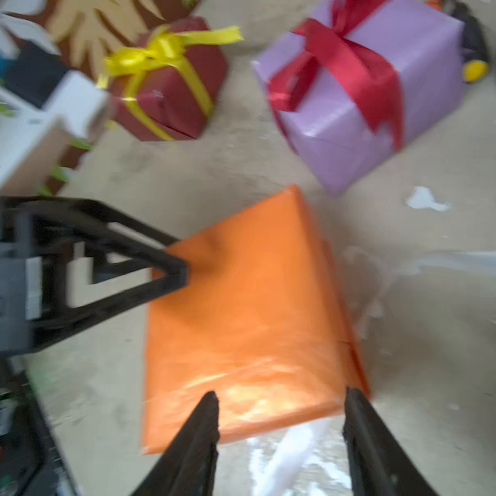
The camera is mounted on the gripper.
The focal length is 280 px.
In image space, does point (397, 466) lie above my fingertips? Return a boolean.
false
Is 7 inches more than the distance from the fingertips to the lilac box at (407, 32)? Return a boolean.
false
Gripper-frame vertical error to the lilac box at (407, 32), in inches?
up: 5.1
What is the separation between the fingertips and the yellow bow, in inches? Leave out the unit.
17.7
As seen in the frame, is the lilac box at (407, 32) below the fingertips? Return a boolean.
false
